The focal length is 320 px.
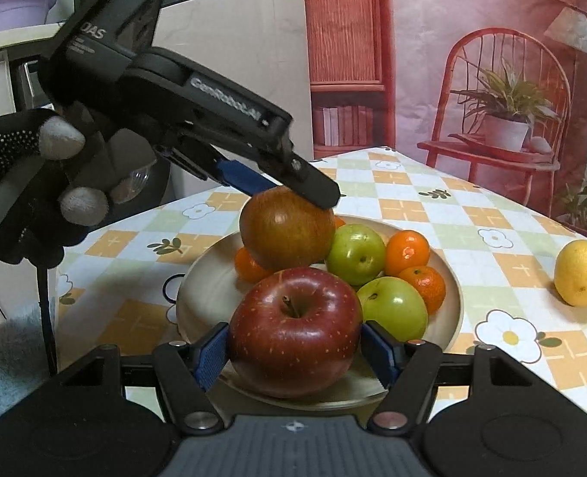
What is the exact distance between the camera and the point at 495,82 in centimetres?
63.3

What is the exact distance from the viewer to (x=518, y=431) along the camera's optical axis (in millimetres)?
42

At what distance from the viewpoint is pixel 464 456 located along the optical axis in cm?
4.0

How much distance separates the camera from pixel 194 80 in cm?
12.3

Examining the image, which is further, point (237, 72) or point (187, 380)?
point (237, 72)

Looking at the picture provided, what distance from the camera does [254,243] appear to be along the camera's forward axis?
20.0cm

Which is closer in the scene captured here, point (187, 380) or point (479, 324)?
point (187, 380)

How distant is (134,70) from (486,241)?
0.335 metres

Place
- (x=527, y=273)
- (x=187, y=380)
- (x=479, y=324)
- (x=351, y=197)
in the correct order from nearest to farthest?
(x=187, y=380) < (x=479, y=324) < (x=527, y=273) < (x=351, y=197)

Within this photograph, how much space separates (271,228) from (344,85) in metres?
0.666

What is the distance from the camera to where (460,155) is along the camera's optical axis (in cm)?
76.0

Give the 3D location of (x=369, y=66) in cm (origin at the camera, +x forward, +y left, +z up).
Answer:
(68.9, -18.5, 42.1)

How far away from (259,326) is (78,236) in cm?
12.8

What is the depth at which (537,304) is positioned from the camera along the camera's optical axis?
0.207m

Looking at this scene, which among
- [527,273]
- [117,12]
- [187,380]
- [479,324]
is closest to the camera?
[187,380]

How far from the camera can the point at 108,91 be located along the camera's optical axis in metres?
0.129

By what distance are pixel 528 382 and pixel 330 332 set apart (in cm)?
7.3

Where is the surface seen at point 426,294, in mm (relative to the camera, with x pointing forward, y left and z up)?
(191, -85, -35)

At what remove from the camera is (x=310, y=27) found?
67.1 cm

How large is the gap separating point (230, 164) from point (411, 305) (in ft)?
0.521

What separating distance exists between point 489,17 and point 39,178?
35.91 inches

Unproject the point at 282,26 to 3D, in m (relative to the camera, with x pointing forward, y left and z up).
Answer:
(0.926, 0.037, 0.726)

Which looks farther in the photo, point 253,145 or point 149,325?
point 149,325
